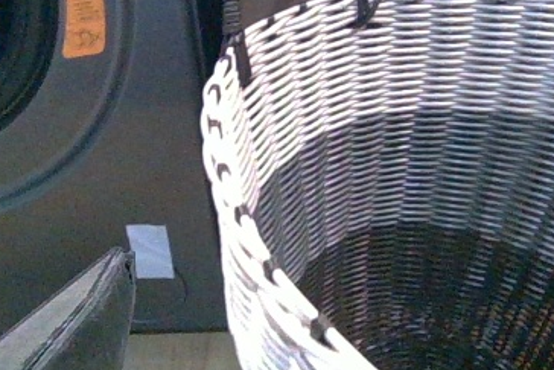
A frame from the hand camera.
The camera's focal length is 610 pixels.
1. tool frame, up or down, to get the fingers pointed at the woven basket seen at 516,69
It's down.
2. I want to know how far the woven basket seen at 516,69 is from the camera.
It's about 0.462 meters away.
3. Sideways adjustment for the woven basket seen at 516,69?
My estimate is 0.142 meters to the right.
